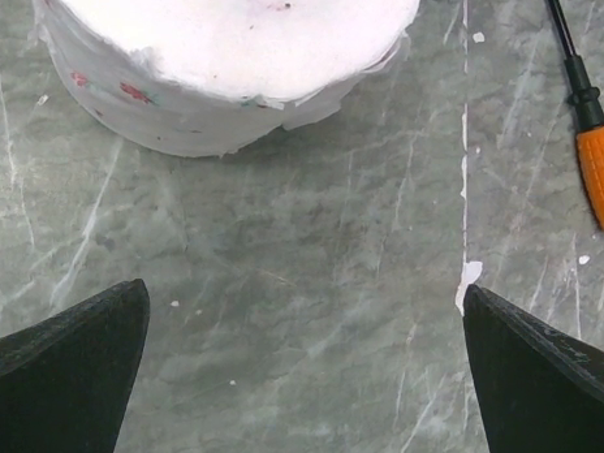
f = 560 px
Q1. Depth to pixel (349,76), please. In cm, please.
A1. Roughly 14.8 centimeters from the viewpoint.

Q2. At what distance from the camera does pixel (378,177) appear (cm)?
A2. 27.9 centimeters from the camera.

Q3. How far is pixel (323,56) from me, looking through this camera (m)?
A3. It's 0.145 meters away.

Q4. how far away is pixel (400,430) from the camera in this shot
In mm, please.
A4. About 283 millimeters from the camera.

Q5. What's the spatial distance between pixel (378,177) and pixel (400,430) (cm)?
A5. It comes to 12.9 centimeters.

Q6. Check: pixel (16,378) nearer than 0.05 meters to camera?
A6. no

